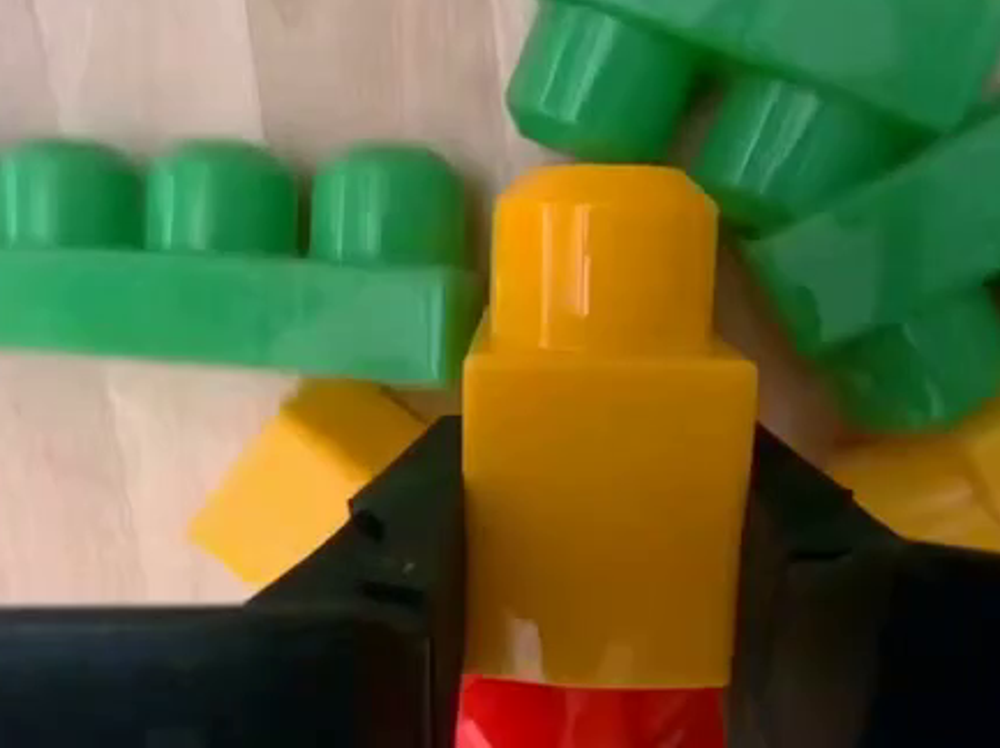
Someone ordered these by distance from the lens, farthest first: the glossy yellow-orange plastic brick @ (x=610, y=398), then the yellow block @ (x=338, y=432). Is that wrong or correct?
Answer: Wrong
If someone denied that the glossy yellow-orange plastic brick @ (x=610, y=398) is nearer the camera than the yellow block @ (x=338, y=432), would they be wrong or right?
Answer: Wrong
